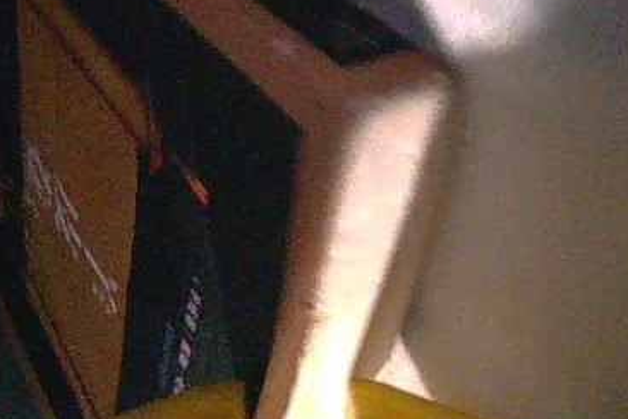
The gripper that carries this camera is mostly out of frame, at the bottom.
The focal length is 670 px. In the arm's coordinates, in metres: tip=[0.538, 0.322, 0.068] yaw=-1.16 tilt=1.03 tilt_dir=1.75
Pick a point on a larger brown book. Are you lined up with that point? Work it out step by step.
Larger brown book: pixel (83, 184)
Where the gripper would land, going straight down: (296, 411)
Offset right in the picture: about -0.051 m
Offset up in the picture: about 0.022 m
Picture right, in the arm's axes = (cos(yaw), sin(yaw)) = (cos(-1.16), sin(-1.16)) = (0.399, -0.917)
Picture up, in the arm's axes = (-sin(yaw), cos(yaw)) = (0.917, 0.399)
Move = offset right * picture right + offset up * picture up = -0.051 * (0.399, -0.917) + 0.022 * (0.917, 0.399) = (0.000, 0.056) m
Goal = tip + move = (0.538, 0.322) + (0.000, 0.056) = (0.538, 0.378) m
Length of the move = sqrt(0.000^2 + 0.056^2) = 0.056 m
Lined up (within 0.02 m)? 0.056 >= 0.02, so no
